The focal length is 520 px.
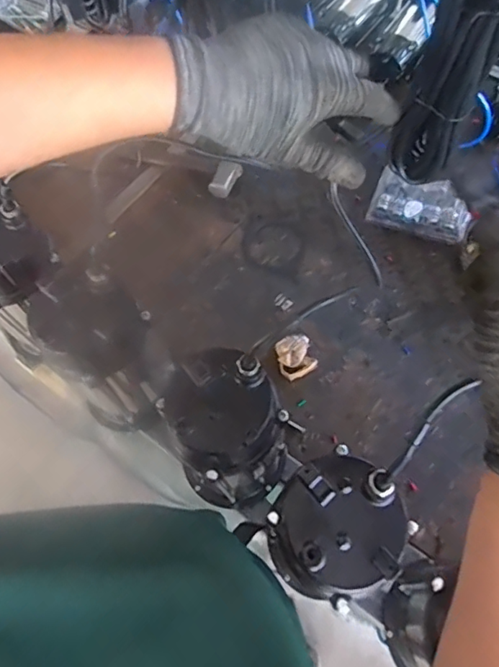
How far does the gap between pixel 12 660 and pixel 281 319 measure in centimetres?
62.9

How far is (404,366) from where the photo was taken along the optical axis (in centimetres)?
80.6

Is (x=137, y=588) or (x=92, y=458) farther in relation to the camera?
(x=92, y=458)

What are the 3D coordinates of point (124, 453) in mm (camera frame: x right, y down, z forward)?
(-352, 327, 1538)

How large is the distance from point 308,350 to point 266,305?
0.100 m

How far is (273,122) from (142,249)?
60.9cm

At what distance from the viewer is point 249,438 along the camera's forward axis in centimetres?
56.2

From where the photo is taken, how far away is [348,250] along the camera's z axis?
2.916 feet

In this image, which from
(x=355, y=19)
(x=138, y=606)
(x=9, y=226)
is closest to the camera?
(x=138, y=606)

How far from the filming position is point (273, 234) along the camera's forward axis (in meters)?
0.923

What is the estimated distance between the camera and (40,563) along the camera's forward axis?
317mm

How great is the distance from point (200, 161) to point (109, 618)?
0.842 m

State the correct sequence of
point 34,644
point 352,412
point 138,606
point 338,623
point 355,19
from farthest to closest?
point 338,623, point 355,19, point 352,412, point 138,606, point 34,644

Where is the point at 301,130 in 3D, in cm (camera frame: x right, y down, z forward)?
(3.6, -14.1, 34.3)

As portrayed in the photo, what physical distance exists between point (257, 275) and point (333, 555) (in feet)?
1.636

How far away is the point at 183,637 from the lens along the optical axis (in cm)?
34.3

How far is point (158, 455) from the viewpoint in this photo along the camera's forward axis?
4.923ft

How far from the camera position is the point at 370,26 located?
1076mm

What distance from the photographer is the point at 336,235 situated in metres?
0.910

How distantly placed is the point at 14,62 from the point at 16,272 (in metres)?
0.391

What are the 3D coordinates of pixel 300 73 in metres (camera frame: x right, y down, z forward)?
(0.034, -0.173, 0.326)

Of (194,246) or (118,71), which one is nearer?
(118,71)

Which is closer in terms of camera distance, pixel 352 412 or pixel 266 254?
pixel 352 412
